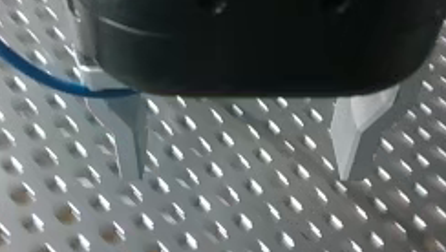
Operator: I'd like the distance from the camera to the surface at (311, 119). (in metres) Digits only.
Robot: 0.294
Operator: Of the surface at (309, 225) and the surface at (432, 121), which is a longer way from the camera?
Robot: surface at (432, 121)
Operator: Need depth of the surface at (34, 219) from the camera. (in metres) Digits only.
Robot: 0.217
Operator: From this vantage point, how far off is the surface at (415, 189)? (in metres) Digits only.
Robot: 0.283
